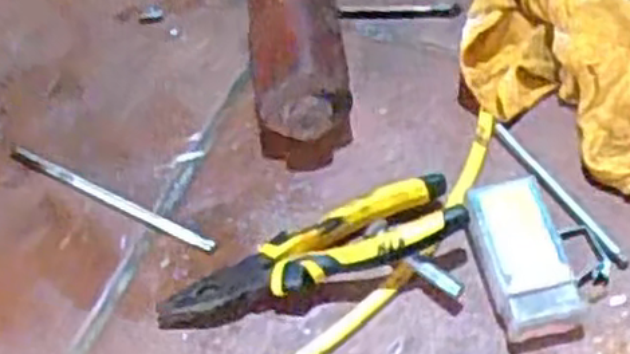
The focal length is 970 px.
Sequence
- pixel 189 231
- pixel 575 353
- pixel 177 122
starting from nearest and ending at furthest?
pixel 575 353 → pixel 189 231 → pixel 177 122

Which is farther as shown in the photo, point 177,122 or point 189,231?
point 177,122

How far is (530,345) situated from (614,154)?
137 mm

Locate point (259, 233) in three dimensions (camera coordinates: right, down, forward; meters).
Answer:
(-0.032, 0.033, 0.568)

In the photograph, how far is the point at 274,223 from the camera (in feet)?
1.881

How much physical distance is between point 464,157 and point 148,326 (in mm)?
217

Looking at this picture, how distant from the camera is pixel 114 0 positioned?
69.5 centimetres

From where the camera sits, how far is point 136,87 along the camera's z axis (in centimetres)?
65.0

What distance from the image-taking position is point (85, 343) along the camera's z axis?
54.7 centimetres

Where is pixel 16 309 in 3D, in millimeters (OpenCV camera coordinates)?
(-171, 76, 565)

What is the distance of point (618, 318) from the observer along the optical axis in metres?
0.523

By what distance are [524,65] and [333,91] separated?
0.129m

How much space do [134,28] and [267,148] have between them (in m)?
0.147

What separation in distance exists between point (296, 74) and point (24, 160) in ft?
0.595

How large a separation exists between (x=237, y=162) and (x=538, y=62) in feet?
0.653

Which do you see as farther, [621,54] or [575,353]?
[621,54]

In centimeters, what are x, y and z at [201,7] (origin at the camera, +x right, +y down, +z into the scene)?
(-7.9, -11.8, 68.4)

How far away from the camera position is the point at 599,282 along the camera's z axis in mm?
533

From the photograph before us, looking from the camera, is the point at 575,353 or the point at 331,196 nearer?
the point at 575,353

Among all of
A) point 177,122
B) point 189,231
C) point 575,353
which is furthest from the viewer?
point 177,122

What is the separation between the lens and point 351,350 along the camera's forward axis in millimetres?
522

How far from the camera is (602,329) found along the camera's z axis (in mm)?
520

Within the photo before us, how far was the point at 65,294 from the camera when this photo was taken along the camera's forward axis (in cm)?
56.5
